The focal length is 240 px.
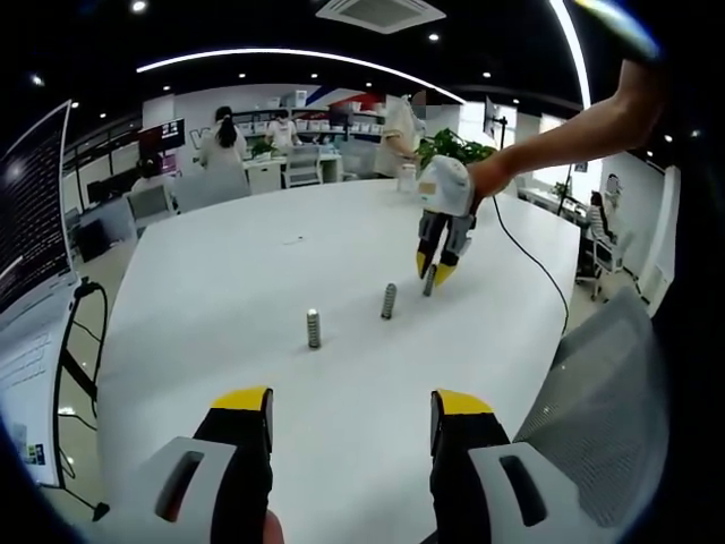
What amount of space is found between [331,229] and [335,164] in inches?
105.60

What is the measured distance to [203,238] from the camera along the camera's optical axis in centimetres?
58.9

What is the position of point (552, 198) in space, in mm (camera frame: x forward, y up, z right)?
(2504, 1243, 2909)

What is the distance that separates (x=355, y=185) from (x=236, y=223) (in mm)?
725

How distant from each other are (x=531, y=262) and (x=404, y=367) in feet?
1.804

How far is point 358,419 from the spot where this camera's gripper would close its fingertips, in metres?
0.134

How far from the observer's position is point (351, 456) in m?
0.185

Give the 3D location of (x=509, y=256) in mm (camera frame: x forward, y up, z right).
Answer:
(569, 72, 427)

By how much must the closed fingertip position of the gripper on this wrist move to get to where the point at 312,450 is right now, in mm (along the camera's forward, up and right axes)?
(72, -104, -46)

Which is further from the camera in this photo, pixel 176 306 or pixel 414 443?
pixel 176 306

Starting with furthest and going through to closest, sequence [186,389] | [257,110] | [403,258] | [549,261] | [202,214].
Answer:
[257,110], [202,214], [549,261], [403,258], [186,389]

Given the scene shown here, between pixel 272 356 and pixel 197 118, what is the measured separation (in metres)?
6.041

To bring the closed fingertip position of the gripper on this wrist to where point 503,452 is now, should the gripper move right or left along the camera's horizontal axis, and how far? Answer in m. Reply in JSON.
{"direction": "right", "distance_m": 0.043}

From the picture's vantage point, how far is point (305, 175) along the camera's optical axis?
2894 mm

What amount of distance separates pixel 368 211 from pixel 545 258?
62.7cm

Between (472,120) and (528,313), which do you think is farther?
(472,120)

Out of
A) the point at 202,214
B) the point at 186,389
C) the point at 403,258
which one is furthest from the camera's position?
the point at 202,214

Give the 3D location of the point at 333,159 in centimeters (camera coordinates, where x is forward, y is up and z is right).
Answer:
(292.8, 166.7, -30.8)

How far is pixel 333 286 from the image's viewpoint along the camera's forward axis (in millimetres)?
419

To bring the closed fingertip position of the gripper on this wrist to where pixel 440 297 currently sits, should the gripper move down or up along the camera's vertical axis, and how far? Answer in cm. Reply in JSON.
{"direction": "up", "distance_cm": 3.2}

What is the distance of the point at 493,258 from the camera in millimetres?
550

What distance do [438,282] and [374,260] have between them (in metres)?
0.174

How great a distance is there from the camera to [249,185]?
8.443ft

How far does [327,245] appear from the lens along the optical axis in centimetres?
55.4

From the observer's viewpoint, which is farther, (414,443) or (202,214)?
(202,214)

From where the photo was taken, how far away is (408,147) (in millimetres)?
1389

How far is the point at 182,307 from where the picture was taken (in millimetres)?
342
